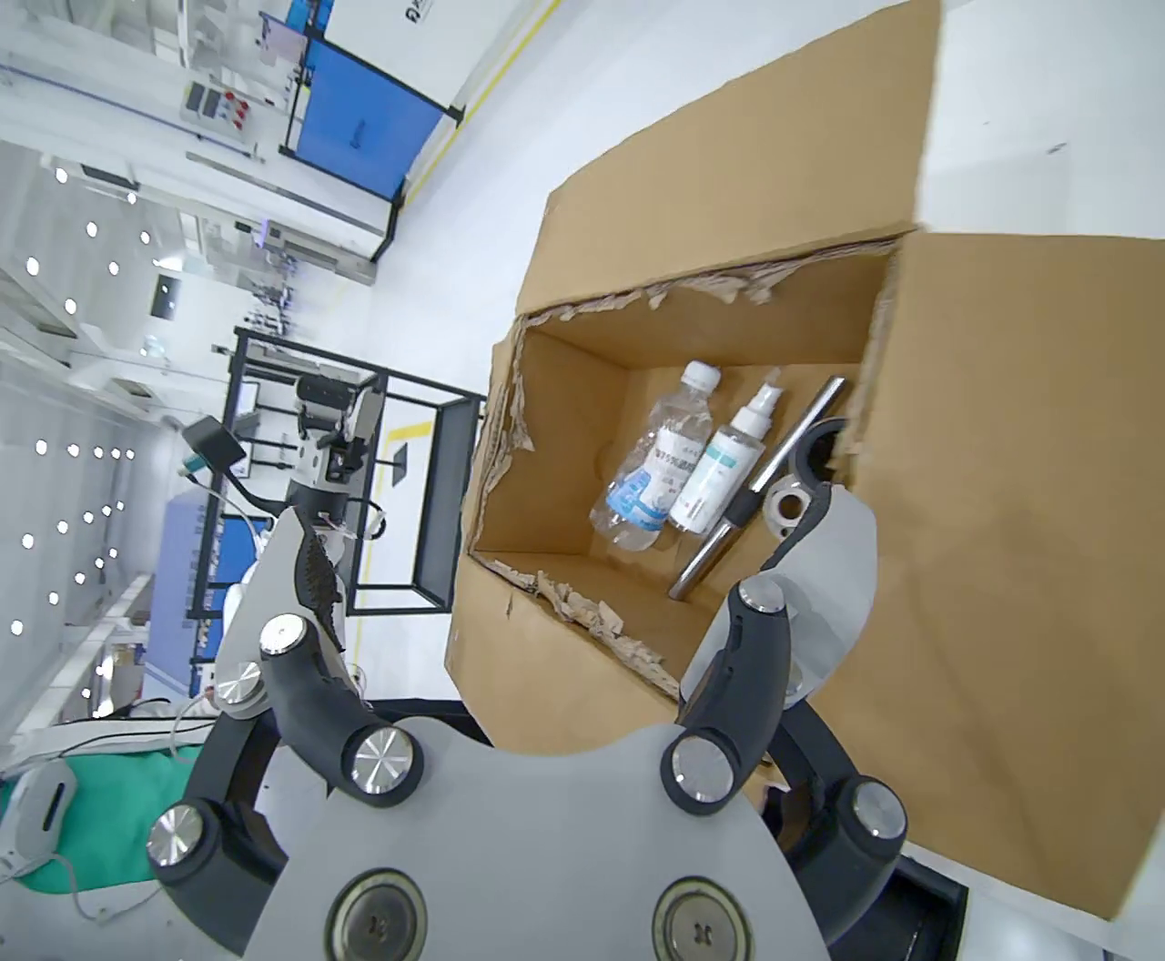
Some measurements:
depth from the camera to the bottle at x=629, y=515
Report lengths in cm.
About 39.9 centimeters.
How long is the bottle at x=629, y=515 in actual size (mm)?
About 186 millimeters.
